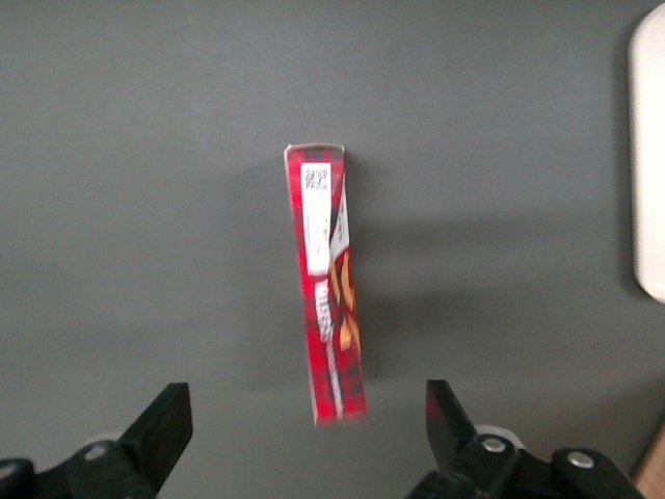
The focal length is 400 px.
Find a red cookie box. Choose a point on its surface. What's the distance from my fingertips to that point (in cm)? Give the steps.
Where the fingertips would meet: pixel (305, 384), depth ~ 16.3 cm
Red cookie box: pixel (330, 286), depth ~ 29.6 cm
Forward = object depth - fingertip depth = 29.6 - 16.3 = 13.3 cm
Right of the fingertips ~ 0.9 cm
Down from the fingertips ~ -2.9 cm
Distance = sqrt(forward**2 + right**2 + down**2) = sqrt(13.3**2 + 0.9**2 + (-2.9)**2) = 13.6 cm
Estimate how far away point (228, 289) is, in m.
0.397
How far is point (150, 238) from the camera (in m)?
0.384
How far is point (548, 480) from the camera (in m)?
0.096
